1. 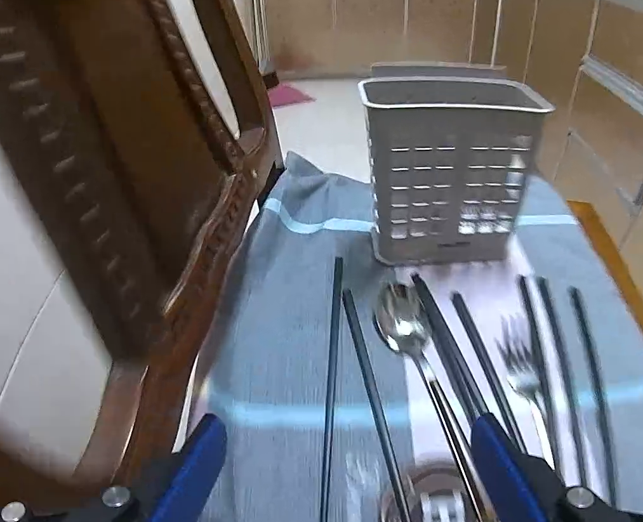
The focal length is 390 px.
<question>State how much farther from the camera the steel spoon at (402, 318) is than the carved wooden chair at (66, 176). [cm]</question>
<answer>15.1 cm</answer>
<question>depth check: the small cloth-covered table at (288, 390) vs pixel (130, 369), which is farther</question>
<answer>the small cloth-covered table at (288, 390)</answer>
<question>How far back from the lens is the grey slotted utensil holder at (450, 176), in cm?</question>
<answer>29.2 cm</answer>
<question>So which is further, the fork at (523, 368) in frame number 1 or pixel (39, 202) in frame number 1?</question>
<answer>the fork at (523, 368) in frame number 1</answer>
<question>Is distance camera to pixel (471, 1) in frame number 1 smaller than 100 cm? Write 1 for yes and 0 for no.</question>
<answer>0</answer>
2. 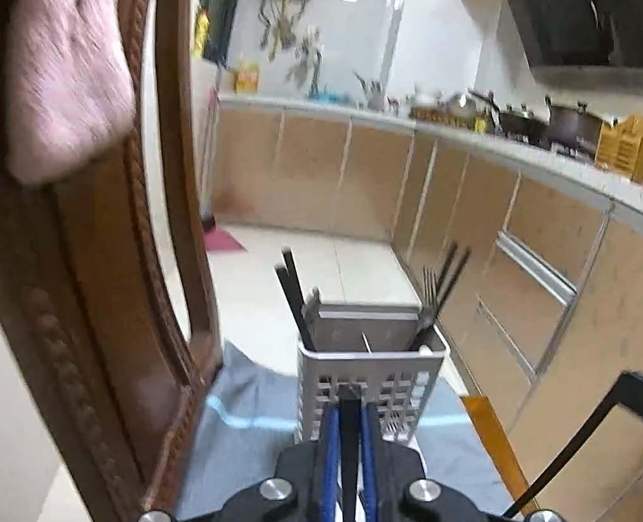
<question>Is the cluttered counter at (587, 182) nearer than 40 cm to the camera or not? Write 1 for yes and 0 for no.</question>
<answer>0</answer>
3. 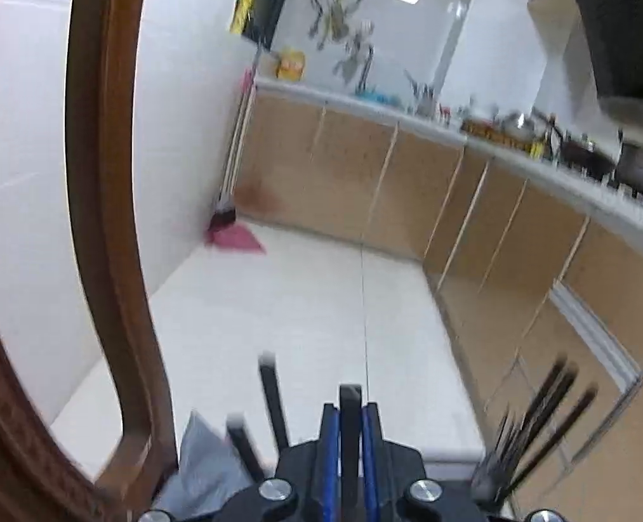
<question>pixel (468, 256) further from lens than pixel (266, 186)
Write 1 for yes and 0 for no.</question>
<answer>0</answer>
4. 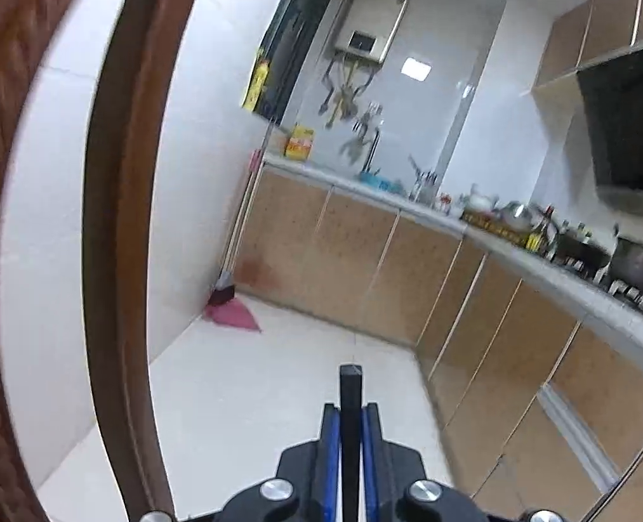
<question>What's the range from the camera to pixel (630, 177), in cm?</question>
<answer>122.8 cm</answer>
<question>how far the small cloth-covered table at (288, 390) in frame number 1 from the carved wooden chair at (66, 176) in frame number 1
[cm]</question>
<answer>20.3 cm</answer>
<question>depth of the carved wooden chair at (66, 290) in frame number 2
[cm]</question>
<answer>17.8 cm</answer>
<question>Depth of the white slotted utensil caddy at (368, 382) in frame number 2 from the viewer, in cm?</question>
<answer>35.3 cm</answer>
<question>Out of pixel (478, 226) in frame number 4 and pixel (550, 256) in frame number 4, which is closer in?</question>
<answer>pixel (550, 256) in frame number 4</answer>
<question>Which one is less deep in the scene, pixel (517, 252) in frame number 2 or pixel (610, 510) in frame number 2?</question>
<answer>pixel (610, 510) in frame number 2</answer>
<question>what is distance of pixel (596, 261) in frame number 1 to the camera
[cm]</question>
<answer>32.4 cm</answer>
